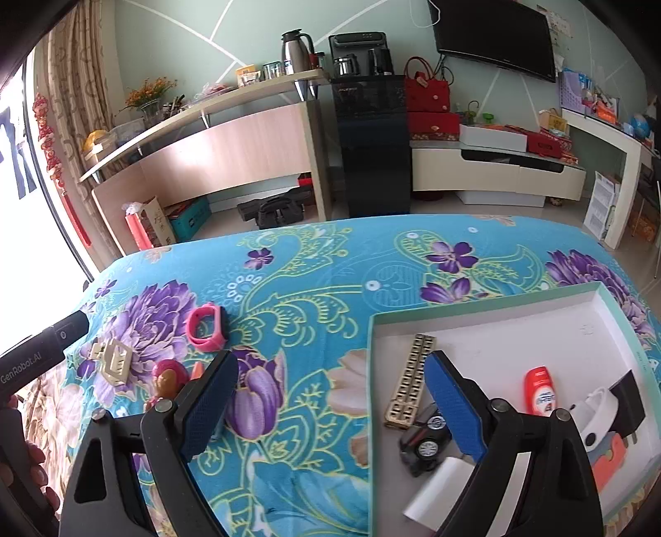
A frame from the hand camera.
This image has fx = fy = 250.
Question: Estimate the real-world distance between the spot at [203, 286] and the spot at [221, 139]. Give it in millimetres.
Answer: Approximately 1233 millimetres

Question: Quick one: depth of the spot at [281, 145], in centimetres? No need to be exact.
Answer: Approximately 118 centimetres

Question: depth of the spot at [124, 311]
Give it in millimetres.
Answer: Approximately 302 millimetres

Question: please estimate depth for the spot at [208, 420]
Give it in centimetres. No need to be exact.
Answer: Approximately 7 centimetres

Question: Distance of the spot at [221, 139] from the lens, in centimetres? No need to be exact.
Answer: Approximately 114 centimetres

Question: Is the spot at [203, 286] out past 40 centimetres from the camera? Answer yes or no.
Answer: No

